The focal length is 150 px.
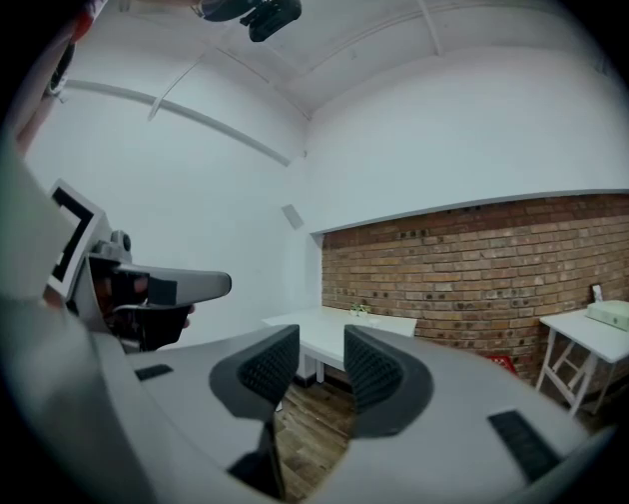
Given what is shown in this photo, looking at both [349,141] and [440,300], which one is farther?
[349,141]

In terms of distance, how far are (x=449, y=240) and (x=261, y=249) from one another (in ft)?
4.349

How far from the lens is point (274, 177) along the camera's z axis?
1303 mm

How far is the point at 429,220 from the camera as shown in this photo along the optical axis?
821 millimetres

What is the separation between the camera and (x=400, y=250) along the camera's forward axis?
940mm

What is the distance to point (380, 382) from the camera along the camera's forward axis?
0.061 metres

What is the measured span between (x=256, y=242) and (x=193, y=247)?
45.3cm

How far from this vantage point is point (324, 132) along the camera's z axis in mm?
1374

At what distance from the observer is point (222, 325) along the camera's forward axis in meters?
0.881

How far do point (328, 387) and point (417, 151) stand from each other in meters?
2.035

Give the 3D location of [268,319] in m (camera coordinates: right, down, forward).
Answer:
(-0.311, 0.449, 0.933)

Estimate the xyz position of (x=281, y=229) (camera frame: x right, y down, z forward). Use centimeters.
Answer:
(-29.7, -19.9, 130.9)

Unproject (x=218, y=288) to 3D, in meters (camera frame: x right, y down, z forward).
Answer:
(-0.111, 0.042, 0.155)

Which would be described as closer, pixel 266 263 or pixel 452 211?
pixel 452 211

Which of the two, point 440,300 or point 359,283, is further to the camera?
point 359,283

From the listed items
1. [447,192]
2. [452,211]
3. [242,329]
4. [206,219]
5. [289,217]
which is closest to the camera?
[447,192]

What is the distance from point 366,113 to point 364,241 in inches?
46.82

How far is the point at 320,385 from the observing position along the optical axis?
1.154 m

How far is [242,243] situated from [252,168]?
661 millimetres

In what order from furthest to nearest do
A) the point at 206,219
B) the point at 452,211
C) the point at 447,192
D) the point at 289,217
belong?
the point at 289,217 → the point at 206,219 → the point at 452,211 → the point at 447,192

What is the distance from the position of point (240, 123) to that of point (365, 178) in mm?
1201

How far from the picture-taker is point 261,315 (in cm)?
108.1

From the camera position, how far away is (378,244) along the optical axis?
3.463 feet
